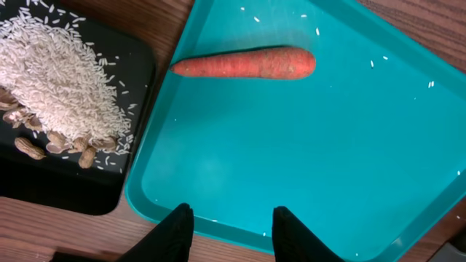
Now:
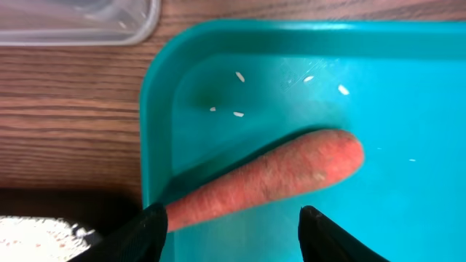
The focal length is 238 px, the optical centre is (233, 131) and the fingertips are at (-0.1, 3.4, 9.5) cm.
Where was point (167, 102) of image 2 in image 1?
out of view
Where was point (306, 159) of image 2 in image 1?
[289, 57]
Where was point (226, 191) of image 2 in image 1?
[238, 60]
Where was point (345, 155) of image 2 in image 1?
[307, 63]
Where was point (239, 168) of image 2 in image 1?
[248, 51]
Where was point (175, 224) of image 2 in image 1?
[196, 71]
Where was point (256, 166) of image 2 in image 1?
[259, 52]
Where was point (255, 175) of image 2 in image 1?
[258, 57]
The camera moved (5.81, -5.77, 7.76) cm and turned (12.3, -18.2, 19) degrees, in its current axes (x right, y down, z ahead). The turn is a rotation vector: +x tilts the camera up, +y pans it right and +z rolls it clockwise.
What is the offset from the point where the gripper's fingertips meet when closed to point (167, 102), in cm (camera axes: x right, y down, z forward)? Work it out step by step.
In image 1: out of view, so can't triangulate
Depth ≈ 13.7 cm
Right of the camera = (x − centre x) × depth / focal length = (167 − 233) × 13.7 / 238 = -3.8 cm
Down from the camera = (y − centre y) × depth / focal length = (102 − 131) × 13.7 / 238 = -1.7 cm
Offset = (right, down, depth) − fingertips = (-3.8, -1.7, 13.7) − (-0.1, 3.4, 9.5) = (-3.7, -5.1, 4.2) cm
Between the fingers? no
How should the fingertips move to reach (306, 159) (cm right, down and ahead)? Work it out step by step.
In image 1: (289, 57)
Lens distortion: small
With the camera's turn undone = (289, 57) rotated by (-12.3, 18.2, -19) degrees = (349, 77)
Parallax in y = 77 − 159 = -82 px
Pixels from centre = 77 − 131 = -54 px
Depth = (focal length × move down − pixels from centre × move ahead) / parallax = (238 × (-5.77) − (-54) × 7.76) / (-82) = (-1373.26 − (-419.04)) / (-82) = -954.22 / (-82) = 11.6 cm
Right of the camera = (x − centre x) × depth / focal length = (306 − 233) × 11.6 / 238 = 3.6 cm
Down from the camera = (y − centre y) × depth / focal length = (159 − 131) × 11.6 / 238 = 1.4 cm
Offset = (right, down, depth) − fingertips = (3.6, 1.4, 11.6) − (-0.1, 3.4, 9.5) = (3.7, -2.0, 2.1) cm
Between the fingers? no
